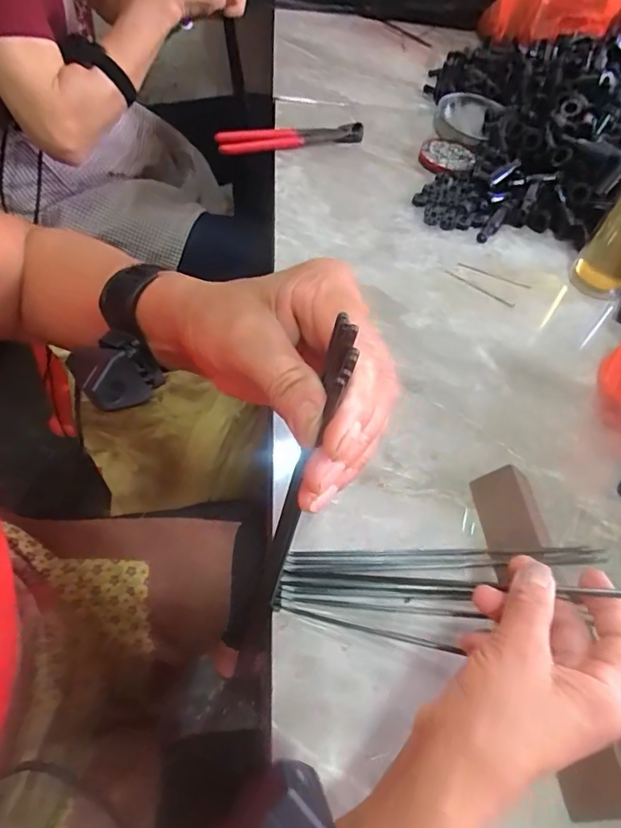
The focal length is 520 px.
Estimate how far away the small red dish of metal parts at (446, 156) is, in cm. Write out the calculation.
Opposite edges: (419, 151), (473, 165)
Physical span across the view ≈ 7.6 cm
Span in the image = √((473 − 419)² + (165 − 151)²) = 56 px
Depth = focal length × physical span / span in the image = 520 × 7.6 / 56 = 70.6 cm
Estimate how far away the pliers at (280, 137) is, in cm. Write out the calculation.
Opposite edges: (217, 144), (363, 131)
Physical span across the view ≈ 20.0 cm
Span in the image = √((363 − 217)² + (144 − 131)²) = 147 px
Depth = focal length × physical span / span in the image = 520 × 20.0 / 147 = 70.7 cm
